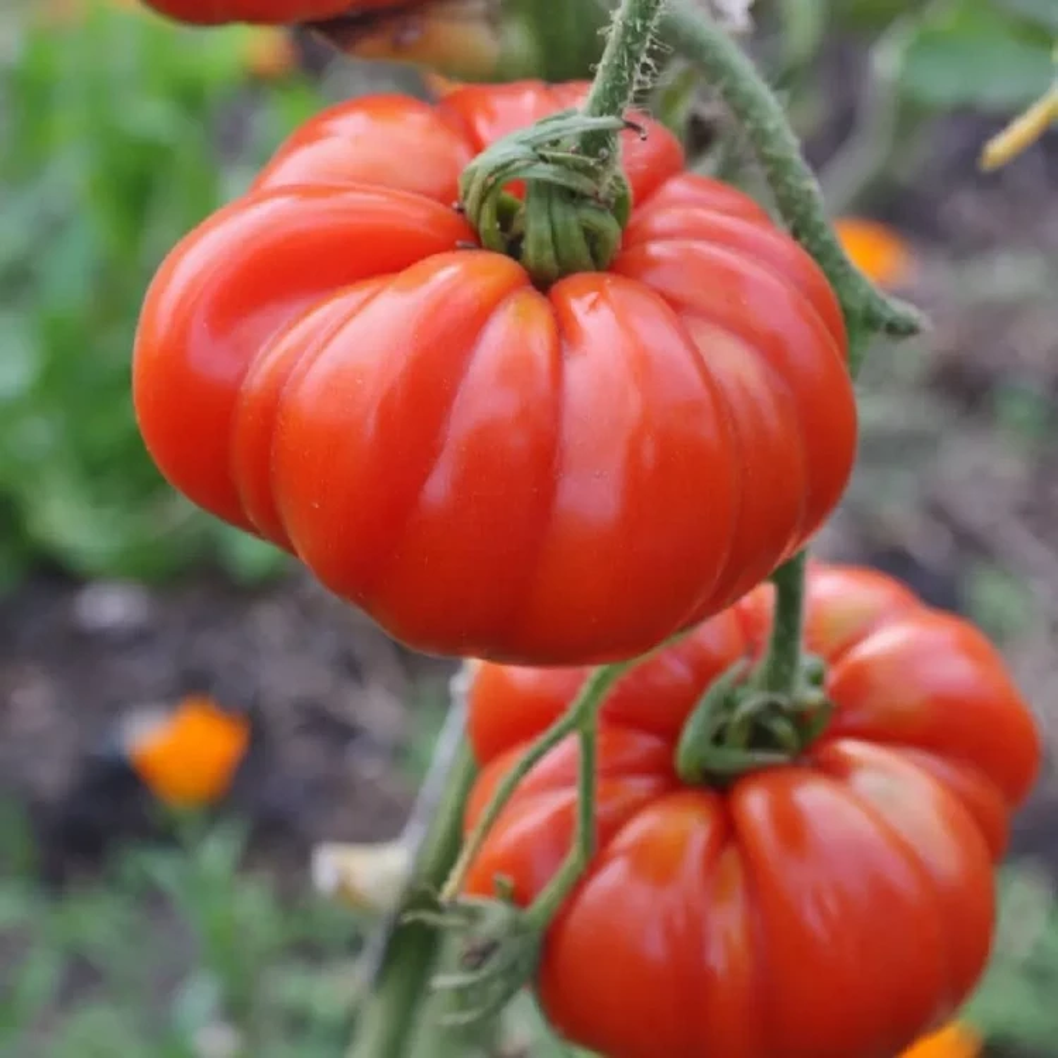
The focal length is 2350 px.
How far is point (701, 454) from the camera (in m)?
0.311
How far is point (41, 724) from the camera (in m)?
0.909
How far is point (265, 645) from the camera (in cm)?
95.3
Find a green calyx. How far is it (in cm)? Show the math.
Position in the image: (550, 199)
Edge pixels: (460, 188), (631, 206)
Size in pixels = √((631 - 460)² + (206 - 188)²) = 172 px
Real size ≈ 2.4 cm
Distance from the camera = focal length × real size / size in pixels = 2350 × 2.4 / 172 = 32.8 cm
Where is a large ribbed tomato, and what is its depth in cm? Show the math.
Position in the image: (495, 388)
Edge pixels: (146, 309), (851, 461)
Size in pixels = √((851 - 146)² + (461 - 309)²) = 721 px
Real size ≈ 9.7 cm
Distance from the camera = focal length × real size / size in pixels = 2350 × 9.7 / 721 = 31.6 cm
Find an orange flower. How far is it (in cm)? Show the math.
Position in the image: (189, 752)
Edge pixels: (140, 776), (248, 724)
Size in pixels = √((248 - 140)² + (776 - 724)²) = 120 px
Real size ≈ 3.9 cm
Distance from the camera = focal length × real size / size in pixels = 2350 × 3.9 / 120 = 76.4 cm
